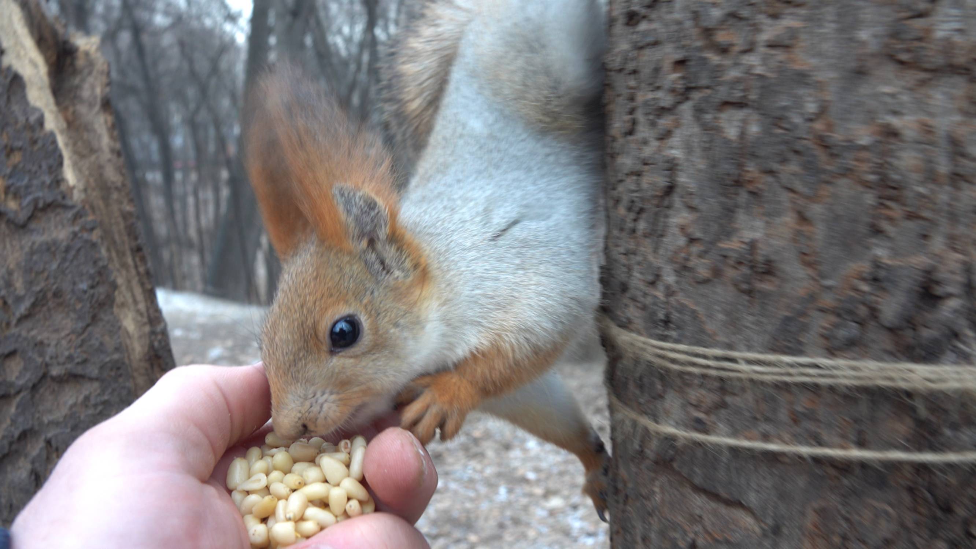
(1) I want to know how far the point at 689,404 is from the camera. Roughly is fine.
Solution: 0.30 meters.
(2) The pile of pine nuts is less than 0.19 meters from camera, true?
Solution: No.
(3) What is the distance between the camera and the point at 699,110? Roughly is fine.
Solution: 0.30 meters.
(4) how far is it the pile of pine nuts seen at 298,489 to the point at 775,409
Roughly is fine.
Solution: 0.17 meters.
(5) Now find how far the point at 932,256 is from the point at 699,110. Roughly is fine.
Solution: 0.08 meters.
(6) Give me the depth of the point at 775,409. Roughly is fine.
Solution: 0.28 meters.
